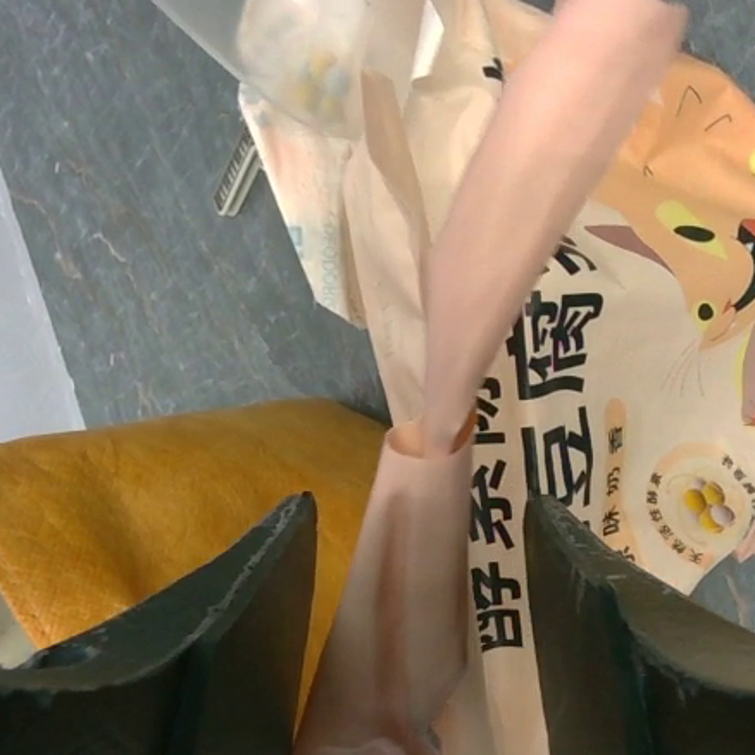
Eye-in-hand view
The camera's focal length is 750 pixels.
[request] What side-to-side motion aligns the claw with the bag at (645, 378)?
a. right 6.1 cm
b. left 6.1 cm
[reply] a. right 6.1 cm
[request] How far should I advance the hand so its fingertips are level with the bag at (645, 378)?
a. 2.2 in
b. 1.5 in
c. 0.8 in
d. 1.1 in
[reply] a. 2.2 in
